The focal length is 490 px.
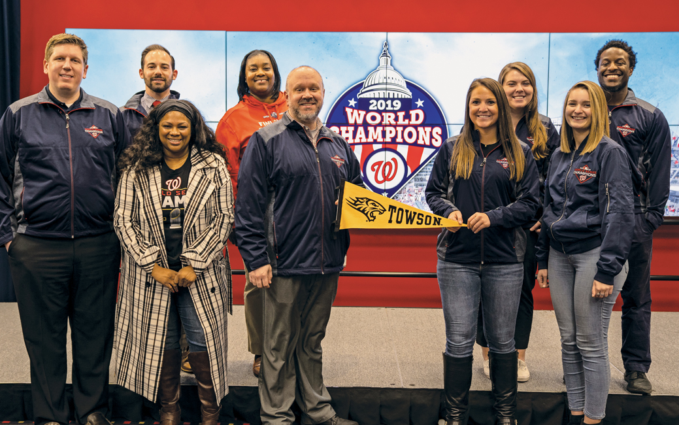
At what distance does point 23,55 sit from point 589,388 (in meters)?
4.73

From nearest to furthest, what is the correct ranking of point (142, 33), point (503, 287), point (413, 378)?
point (503, 287) < point (413, 378) < point (142, 33)

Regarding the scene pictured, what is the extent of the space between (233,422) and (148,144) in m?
1.56

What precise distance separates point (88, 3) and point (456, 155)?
345cm

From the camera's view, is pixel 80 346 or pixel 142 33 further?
pixel 142 33

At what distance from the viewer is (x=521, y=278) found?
92.1 inches

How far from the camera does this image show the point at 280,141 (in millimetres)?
2279

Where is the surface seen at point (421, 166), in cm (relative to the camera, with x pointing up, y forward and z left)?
(39, 414, -69)

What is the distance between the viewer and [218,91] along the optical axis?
4109 mm

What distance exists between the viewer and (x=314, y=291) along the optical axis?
7.73 feet

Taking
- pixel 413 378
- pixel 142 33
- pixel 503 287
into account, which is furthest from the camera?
pixel 142 33

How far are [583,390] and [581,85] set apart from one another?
1.43 meters

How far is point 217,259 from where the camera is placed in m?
2.35

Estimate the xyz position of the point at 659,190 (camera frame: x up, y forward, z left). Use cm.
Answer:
(12, 276, -180)

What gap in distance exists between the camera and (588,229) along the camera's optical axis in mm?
2199

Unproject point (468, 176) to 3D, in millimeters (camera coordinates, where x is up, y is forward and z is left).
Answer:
(167, 2297, -605)

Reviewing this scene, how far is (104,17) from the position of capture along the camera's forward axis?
4066 mm

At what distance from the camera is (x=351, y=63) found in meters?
4.09

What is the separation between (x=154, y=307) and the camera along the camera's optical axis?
7.34ft

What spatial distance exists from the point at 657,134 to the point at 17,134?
132 inches

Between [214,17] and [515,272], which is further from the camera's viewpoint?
[214,17]

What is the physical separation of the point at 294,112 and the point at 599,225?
147 cm

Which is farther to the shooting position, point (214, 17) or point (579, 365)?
point (214, 17)
